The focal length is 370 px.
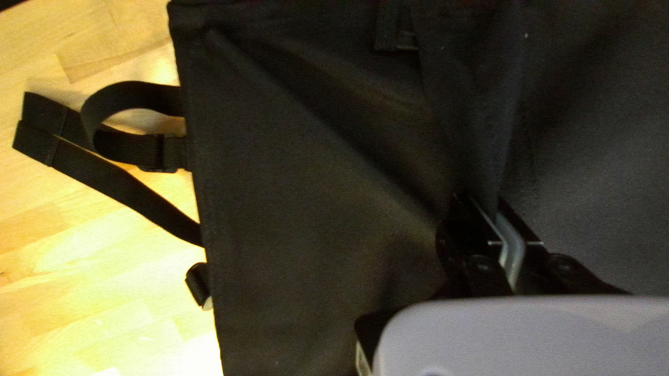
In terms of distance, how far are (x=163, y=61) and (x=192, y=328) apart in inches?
9.72

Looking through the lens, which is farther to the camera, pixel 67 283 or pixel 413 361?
pixel 67 283

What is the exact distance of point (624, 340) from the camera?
0.236ft

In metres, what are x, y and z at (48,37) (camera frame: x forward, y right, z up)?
(0.312, -0.240, 0.136)

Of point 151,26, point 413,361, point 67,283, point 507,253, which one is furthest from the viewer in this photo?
point 67,283

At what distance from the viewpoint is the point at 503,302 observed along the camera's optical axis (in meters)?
0.082

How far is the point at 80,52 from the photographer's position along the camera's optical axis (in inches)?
12.36

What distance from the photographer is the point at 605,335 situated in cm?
7.3

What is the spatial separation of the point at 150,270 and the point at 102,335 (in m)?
0.085

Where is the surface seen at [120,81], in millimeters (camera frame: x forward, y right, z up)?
(318, -183, 101)

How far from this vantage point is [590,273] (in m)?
0.112

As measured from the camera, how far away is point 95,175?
318 millimetres

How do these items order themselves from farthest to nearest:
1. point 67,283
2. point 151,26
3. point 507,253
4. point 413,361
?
point 67,283 > point 151,26 > point 507,253 > point 413,361

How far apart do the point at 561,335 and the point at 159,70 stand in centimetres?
34.0

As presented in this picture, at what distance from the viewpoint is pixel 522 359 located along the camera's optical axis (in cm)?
6.9

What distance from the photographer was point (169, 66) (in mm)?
316

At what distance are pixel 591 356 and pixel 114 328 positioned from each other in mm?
400

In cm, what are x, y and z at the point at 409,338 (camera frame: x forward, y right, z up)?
(7.5, 1.6, -2.9)

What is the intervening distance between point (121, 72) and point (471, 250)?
12.69 inches

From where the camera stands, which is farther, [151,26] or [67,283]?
[67,283]

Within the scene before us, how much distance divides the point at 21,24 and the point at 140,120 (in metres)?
0.123

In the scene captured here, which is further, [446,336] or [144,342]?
[144,342]

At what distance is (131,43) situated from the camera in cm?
31.3
